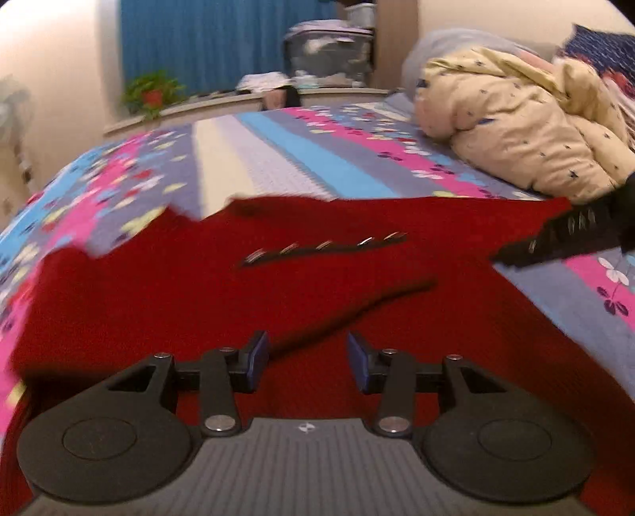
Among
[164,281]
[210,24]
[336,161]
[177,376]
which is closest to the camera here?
[177,376]

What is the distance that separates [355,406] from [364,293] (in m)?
0.10

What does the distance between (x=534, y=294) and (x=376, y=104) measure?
4.954 ft

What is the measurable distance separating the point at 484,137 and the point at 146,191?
76.1 centimetres

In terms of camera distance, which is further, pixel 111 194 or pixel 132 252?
pixel 111 194

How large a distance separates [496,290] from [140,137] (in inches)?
54.72

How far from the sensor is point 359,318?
225 millimetres

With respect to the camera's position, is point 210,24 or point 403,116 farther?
point 210,24

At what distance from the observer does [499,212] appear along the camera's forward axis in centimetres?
37.7

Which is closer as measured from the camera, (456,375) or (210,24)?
(456,375)

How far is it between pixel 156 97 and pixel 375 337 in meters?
2.08

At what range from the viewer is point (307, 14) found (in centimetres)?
187.8

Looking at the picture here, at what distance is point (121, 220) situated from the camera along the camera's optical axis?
16.56 inches

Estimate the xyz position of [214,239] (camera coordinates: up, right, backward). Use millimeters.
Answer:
(27, -101, -304)

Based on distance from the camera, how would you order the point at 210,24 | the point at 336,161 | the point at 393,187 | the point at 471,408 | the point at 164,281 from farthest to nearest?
the point at 210,24 → the point at 336,161 → the point at 393,187 → the point at 164,281 → the point at 471,408

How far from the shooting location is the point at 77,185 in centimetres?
63.0

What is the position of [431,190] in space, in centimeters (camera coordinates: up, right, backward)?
(13.3, 22.0, -48.4)

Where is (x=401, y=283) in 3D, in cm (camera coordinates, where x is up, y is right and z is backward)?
(-1.5, 7.9, -24.6)

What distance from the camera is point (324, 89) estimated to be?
5.833 feet

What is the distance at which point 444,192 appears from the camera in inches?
18.89

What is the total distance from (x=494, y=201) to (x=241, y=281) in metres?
0.41

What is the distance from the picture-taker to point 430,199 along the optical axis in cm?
39.7

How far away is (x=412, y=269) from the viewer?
0.26 metres
